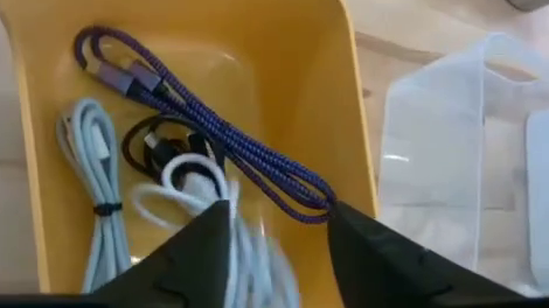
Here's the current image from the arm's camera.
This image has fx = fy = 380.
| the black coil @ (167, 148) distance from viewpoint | 19 cm |
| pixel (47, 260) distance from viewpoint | 13 cm |
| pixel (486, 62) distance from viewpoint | 38 cm |
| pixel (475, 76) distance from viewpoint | 37 cm |
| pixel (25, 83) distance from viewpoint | 13 cm |
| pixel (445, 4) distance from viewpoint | 36 cm |
